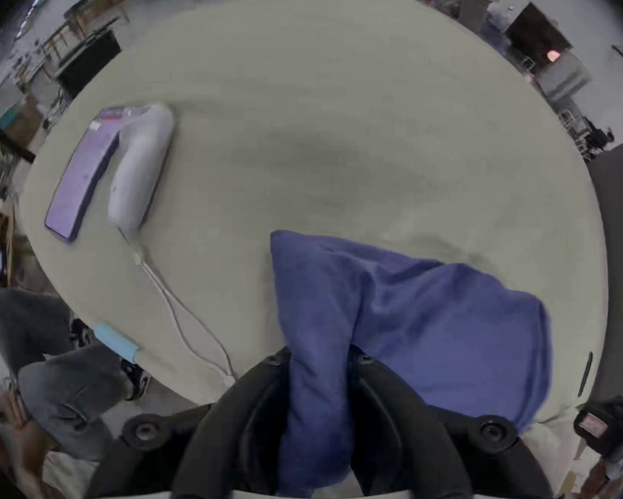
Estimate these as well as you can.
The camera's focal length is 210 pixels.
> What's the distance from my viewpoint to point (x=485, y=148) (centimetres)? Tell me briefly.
Depth: 22.0 cm.
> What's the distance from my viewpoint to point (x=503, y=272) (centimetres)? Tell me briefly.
Depth: 18.8 cm.
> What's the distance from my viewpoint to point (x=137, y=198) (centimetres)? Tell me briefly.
Depth: 14.0 cm.
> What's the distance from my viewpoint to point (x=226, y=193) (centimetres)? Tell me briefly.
Depth: 16.6 cm.
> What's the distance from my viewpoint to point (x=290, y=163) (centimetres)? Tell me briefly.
Depth: 17.8 cm.
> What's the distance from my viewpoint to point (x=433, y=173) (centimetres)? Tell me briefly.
Depth: 19.4 cm.
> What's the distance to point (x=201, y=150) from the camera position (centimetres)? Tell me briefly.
About 17.0 cm from the camera.
